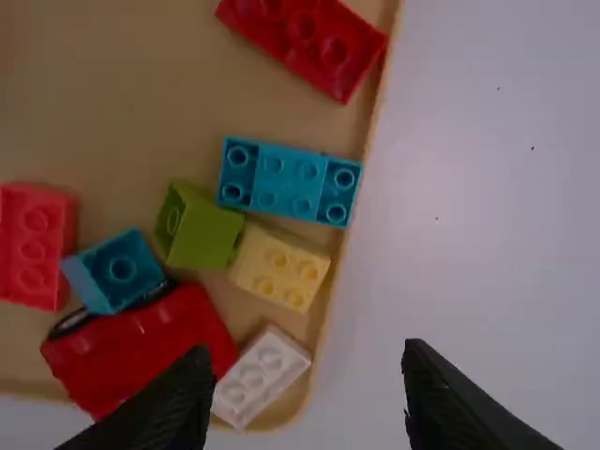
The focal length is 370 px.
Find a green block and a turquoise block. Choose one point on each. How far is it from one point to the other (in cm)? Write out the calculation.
Green block: at (199, 230), depth ~ 16.9 cm
Turquoise block: at (287, 183), depth ~ 16.8 cm
Gap in the image plane ~ 4.6 cm
Depth gap = 16.9 - 16.8 = 0.1 cm
Total distance = sqrt(gap in the image plane**2 + depth gap**2) = sqrt(4.6**2 + 0.1**2) = 4.6 cm
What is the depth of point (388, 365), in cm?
22.3
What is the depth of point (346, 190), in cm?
17.3
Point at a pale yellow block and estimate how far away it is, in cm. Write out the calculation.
Position in the image: (279, 268)
Edge pixels: (236, 251), (319, 287)
Apparent span = sqrt((319 - 236)**2 + (287 - 251)**2) = 90 px
Actual span ~ 4.5 cm
Depth = focal length * actual span / apparent span = 370 * 4.5 / 90 = 18.5 cm
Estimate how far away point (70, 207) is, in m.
0.185
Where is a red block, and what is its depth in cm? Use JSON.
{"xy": [305, 41], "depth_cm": 14.9}
